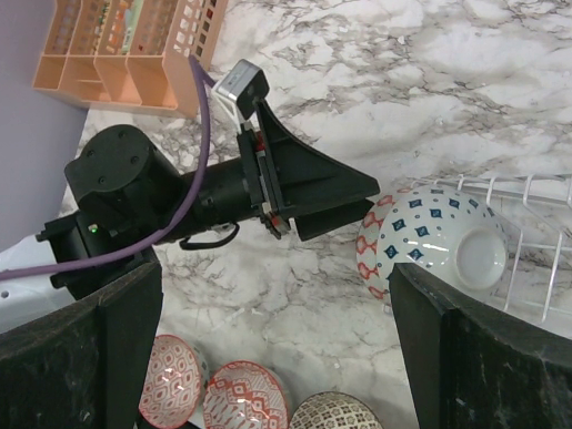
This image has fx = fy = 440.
<question>Depth reading at the spot at (190, 149) (centimeters)? Format: JSON</question>
<answer>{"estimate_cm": 69.1}</answer>
<question>Depth-wise, the spot at (174, 160) or the spot at (173, 231): which comes first? Format: JSON</question>
<answer>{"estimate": "spot at (173, 231)"}</answer>
<question>Say which is nearer to the lens: the spot at (503, 328) or the spot at (447, 123). Format: JSON</question>
<answer>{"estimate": "spot at (503, 328)"}</answer>
<question>How much distance lies between the spot at (174, 160) and the spot at (190, 149), point to point (centimeters)? Format: JSON</question>
<answer>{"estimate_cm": 3.4}</answer>
<question>In this picture, how far from the camera is the spot at (504, 266) (centimeters)? Format: JSON</question>
<answer>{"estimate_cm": 32.7}</answer>
<question>How far away from the viewer does the spot at (453, 220) sit (centimeters)? Format: JSON</question>
<answer>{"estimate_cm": 32.6}</answer>
<question>Compute the norm of the vector from the spot at (173, 231) to the spot at (503, 328). In centimeters, please. Format: JSON</question>
<answer>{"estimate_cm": 32.5}</answer>
